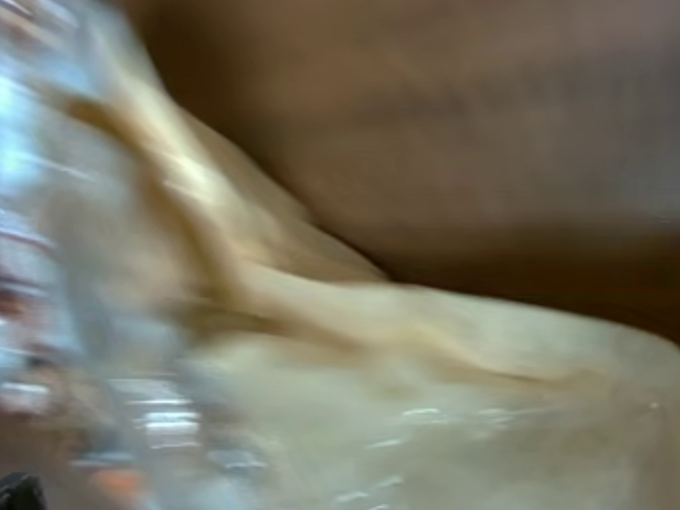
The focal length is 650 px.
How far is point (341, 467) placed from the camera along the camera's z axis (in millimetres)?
138

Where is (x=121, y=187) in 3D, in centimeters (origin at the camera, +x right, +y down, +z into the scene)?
(-5.2, -1.6, 15.4)

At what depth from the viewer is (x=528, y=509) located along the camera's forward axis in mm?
117

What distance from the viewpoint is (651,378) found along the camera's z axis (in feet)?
0.349

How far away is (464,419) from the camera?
12.1 cm

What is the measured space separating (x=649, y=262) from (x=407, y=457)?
59 millimetres

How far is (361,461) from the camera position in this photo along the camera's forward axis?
135 millimetres

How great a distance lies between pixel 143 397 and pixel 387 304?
0.222 feet

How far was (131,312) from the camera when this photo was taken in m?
0.155

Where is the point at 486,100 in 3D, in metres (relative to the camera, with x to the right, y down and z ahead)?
(0.029, -0.030, 0.125)

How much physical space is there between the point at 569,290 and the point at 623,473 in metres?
0.033

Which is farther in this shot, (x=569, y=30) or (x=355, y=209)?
(x=355, y=209)

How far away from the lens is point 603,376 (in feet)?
0.361

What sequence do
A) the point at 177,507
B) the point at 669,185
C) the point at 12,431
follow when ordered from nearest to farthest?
the point at 669,185
the point at 177,507
the point at 12,431

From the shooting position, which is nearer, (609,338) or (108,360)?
(609,338)

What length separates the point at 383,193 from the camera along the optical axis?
0.467ft

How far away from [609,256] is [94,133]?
0.118 metres

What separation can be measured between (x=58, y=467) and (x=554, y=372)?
0.686ft

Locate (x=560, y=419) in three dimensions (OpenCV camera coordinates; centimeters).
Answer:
(3.9, 2.9, 11.2)

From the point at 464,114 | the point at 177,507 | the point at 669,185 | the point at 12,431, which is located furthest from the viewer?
the point at 12,431

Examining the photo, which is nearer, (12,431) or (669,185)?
(669,185)

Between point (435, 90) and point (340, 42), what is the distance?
0.027 m

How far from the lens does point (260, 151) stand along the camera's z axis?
163mm
